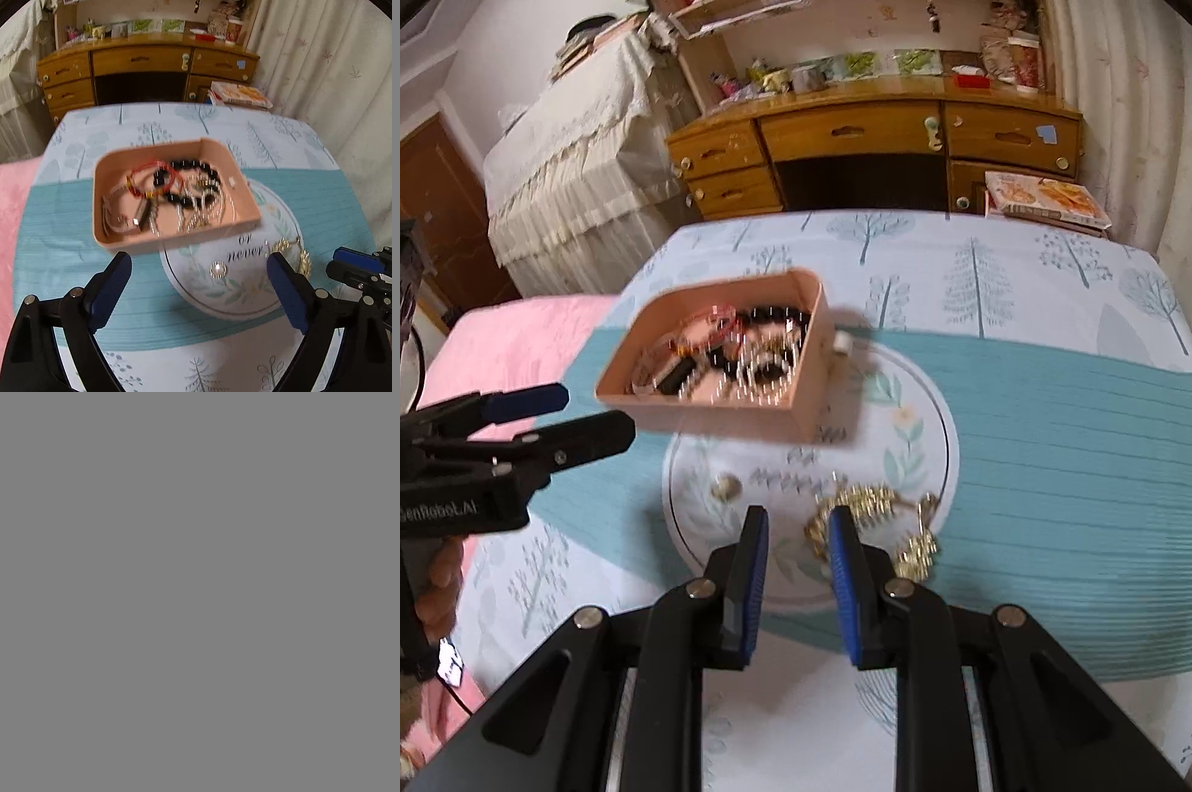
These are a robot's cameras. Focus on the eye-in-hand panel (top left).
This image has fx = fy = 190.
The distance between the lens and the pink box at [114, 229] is 19.3 cm.
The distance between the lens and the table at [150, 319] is 15.9 cm.
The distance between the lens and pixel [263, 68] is 76.4 cm.
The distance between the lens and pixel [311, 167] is 34.2 cm.
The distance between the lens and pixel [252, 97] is 71.0 cm.
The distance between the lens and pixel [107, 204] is 20.7 cm.
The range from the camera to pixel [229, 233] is 21.5 cm.
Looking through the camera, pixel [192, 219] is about 23.0 cm away.
